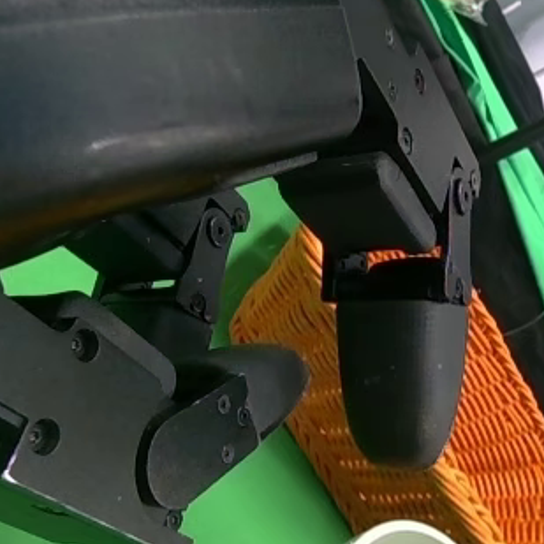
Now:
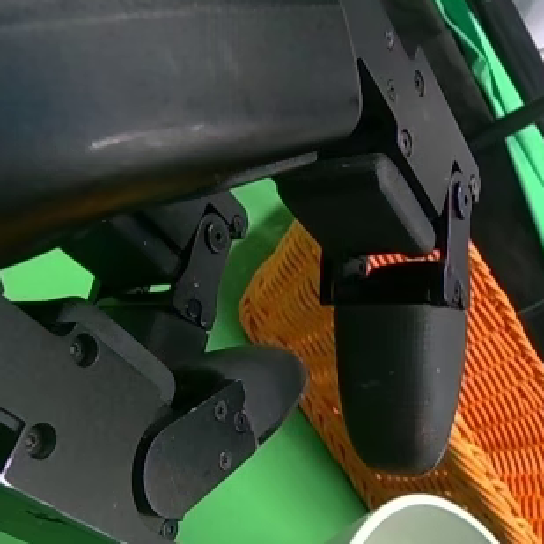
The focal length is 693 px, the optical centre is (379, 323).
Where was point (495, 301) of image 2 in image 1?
[483, 325]
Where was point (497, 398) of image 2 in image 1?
[482, 421]
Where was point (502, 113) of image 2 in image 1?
[495, 137]
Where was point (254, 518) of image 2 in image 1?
[238, 538]
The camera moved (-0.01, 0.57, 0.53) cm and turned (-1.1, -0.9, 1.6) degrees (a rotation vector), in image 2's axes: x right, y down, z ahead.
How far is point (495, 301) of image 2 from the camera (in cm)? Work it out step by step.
In image 1: (483, 325)
Lens distortion: small
Without the rotation = (483, 325) rotated by (1.1, 0.9, -1.6) degrees = (494, 309)
Disparity in y = 309 - 301 = 8 px, too small to triangulate
Estimated depth ≈ 48.3 cm
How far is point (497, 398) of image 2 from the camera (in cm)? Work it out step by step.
In image 1: (482, 421)
Lens distortion: small
Without the rotation = (482, 421) rotated by (1.1, 0.9, -1.6) degrees = (495, 405)
Disparity in y = 405 - 398 = 7 px, too small to triangulate
Estimated depth ≈ 51.5 cm
